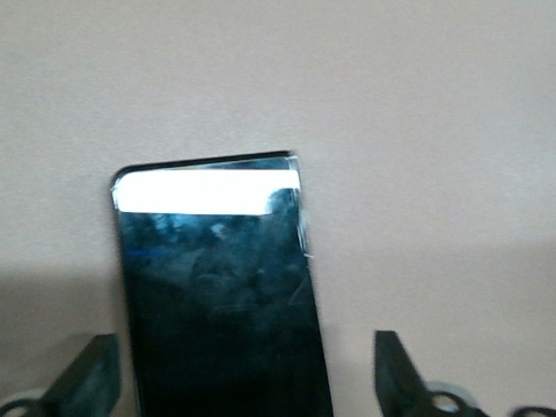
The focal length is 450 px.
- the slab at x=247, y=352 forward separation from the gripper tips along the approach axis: 0.8 centimeters
